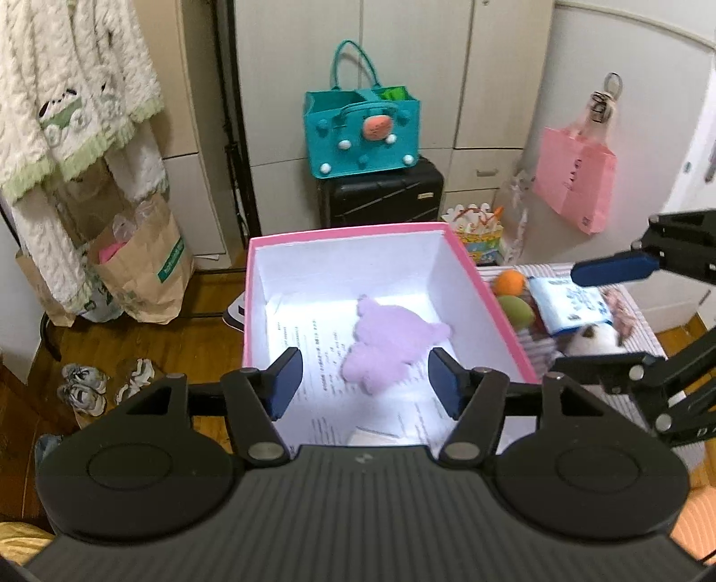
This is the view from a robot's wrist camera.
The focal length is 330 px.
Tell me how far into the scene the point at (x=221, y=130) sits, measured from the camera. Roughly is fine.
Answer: 106 centimeters.
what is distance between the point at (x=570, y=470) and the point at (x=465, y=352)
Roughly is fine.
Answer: 29 centimeters.
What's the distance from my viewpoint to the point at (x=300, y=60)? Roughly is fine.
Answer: 75 centimeters.
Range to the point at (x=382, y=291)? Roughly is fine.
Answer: 39 centimeters.
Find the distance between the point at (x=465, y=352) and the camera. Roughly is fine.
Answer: 33 centimeters.
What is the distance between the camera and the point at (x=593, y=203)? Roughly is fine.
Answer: 79 centimeters.
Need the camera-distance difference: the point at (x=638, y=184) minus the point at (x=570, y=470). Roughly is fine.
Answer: 62 centimeters.
